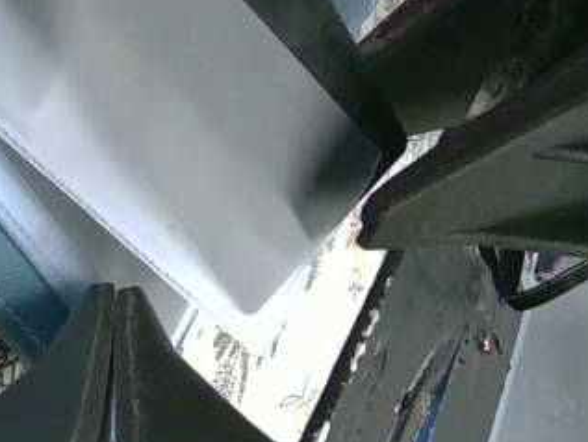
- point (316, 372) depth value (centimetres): 23.7
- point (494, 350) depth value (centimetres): 36.9
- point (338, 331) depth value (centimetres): 25.0
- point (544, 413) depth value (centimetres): 45.9
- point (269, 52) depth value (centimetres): 15.4
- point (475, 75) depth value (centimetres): 19.5
